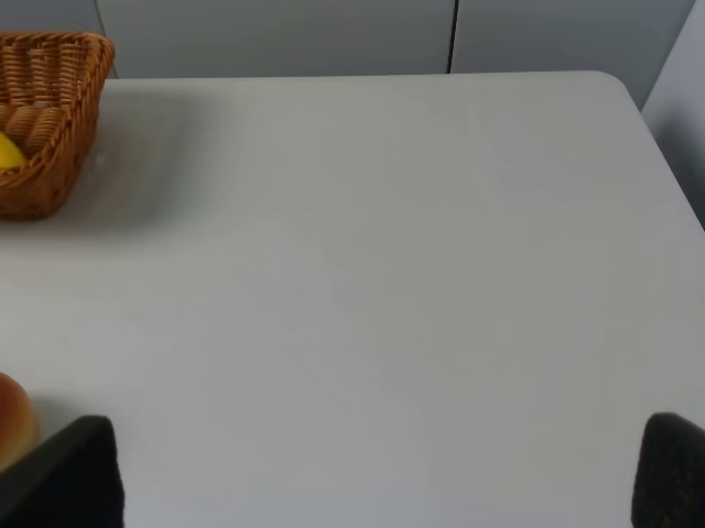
What's the z-distance of the point at [437, 380] from the camera?
Answer: As far as I can tell, the point at [437, 380] is 0.43 metres from the camera.
What's the z-distance of the point at [173, 499] from the camera?
Answer: As far as I can tell, the point at [173, 499] is 0.38 metres from the camera.
What's the z-distance of the point at [250, 409] from the camera?
Answer: As far as I can tell, the point at [250, 409] is 0.42 metres from the camera.
What's the z-distance of the point at [577, 244] from the camera?
Answer: As far as I can tell, the point at [577, 244] is 0.52 metres from the camera.
What's the z-distance of the point at [20, 102] from the camera?
Answer: As far as I can tell, the point at [20, 102] is 0.61 metres from the camera.
What's the z-distance of the point at [399, 320] from the camera?
Answer: As far as I can tell, the point at [399, 320] is 0.47 metres from the camera.
